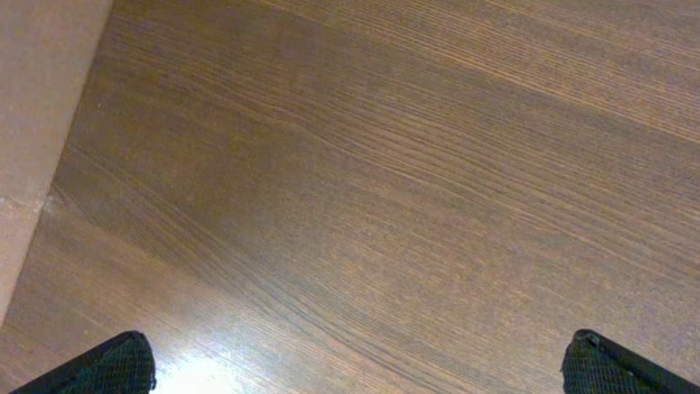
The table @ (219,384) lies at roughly 0.420 m from the camera.
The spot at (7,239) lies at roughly 0.479 m from the camera.
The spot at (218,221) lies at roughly 0.428 m from the camera.
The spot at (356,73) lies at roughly 0.394 m from the camera.
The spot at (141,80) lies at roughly 0.464 m from the camera.
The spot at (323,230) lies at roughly 0.395 m from the camera.
